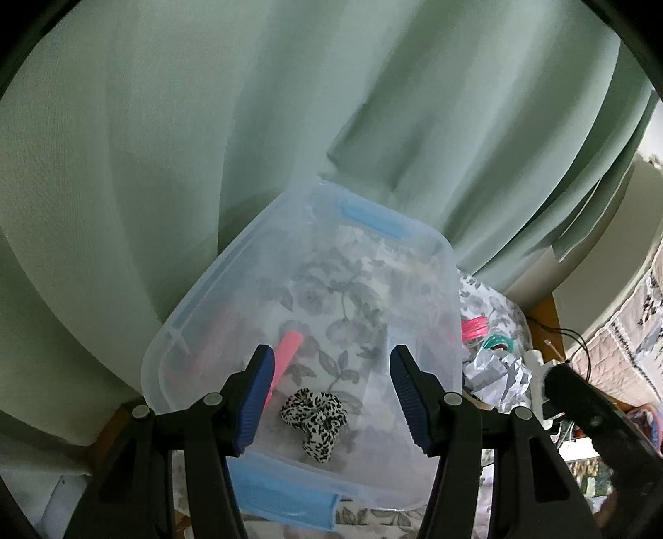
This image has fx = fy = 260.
[request] Give me the depth of the spot at column 419, row 461. Give it in inches.
[reply] Estimated at 10.1 inches.
[request] In this picture, how far from the camera is the spot at column 148, row 148, in inches?
[reply] About 6.2 inches.
[request] Is the spot at column 435, row 160 nearer the camera than the spot at column 536, row 258, or is it the reverse?
[reply] the spot at column 435, row 160
